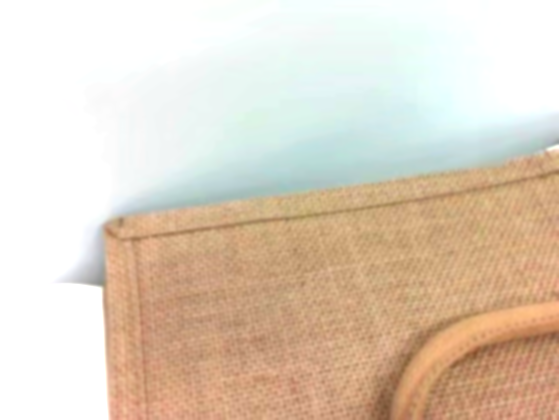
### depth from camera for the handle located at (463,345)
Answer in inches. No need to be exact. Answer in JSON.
{"value_in": 8}

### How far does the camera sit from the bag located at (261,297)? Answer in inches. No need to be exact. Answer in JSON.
{"value_in": 9}

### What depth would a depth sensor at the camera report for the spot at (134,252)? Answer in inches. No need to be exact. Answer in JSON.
{"value_in": 9}

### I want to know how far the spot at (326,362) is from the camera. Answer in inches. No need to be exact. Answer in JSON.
{"value_in": 8}

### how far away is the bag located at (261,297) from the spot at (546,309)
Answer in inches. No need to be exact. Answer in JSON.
{"value_in": 5}

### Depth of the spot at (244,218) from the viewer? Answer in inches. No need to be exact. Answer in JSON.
{"value_in": 9}

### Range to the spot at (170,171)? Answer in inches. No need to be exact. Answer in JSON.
{"value_in": 9}

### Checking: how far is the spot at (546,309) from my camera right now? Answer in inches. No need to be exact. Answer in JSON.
{"value_in": 9}

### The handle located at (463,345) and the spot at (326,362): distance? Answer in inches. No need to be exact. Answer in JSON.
{"value_in": 2}

